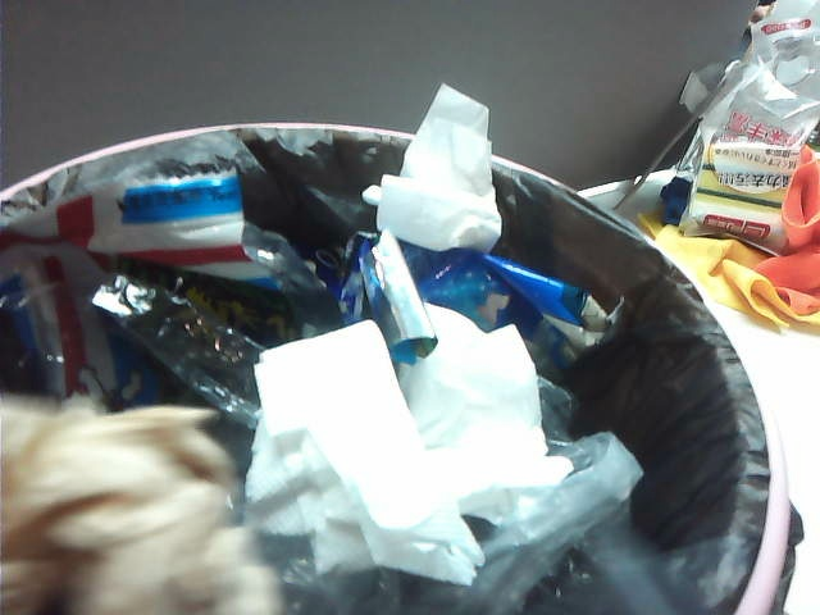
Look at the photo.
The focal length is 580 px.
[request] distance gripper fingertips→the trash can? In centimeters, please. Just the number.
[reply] 13
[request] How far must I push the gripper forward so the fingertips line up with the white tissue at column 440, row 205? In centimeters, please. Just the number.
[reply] 14
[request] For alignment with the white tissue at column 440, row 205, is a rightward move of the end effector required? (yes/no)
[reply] yes
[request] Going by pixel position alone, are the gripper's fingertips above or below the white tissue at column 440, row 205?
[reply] below
